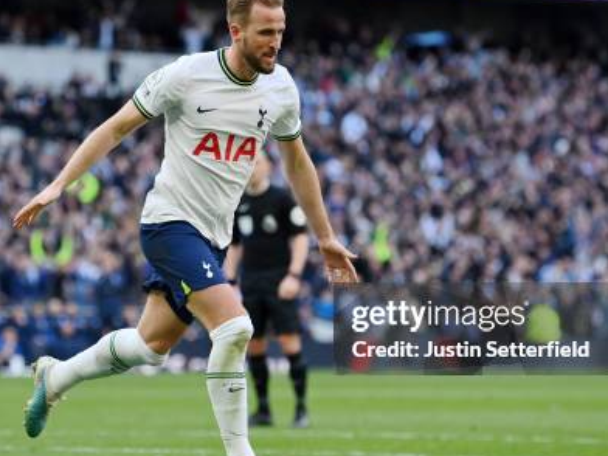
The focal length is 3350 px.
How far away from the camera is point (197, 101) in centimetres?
1709

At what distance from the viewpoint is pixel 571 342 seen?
50.2 m

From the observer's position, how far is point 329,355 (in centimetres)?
6340

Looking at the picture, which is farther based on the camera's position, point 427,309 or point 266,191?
point 427,309

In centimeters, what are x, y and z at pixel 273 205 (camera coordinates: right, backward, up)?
(-29, -3212, 22)

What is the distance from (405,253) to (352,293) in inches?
454

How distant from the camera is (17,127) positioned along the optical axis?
229ft

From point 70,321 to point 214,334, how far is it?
1659 inches

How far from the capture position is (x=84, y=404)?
40.4 metres

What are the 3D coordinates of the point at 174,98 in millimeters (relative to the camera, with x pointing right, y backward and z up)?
(-660, -17084, 660)

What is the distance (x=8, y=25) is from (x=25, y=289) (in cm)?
2108

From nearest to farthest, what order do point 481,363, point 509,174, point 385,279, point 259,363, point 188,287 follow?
1. point 188,287
2. point 259,363
3. point 481,363
4. point 385,279
5. point 509,174

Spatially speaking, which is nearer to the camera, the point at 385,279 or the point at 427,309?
the point at 427,309

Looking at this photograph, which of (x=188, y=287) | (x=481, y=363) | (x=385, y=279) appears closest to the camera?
(x=188, y=287)

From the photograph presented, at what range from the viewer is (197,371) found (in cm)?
6120

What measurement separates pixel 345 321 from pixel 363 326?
597cm

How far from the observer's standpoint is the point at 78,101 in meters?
72.8

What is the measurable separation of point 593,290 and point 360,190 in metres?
16.5

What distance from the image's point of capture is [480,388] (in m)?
51.8

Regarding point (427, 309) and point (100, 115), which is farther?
point (100, 115)

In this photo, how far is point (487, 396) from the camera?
46.3 metres

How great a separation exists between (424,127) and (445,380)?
2078 centimetres

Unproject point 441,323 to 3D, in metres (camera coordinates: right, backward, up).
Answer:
(1.89, -46.16, -1.31)
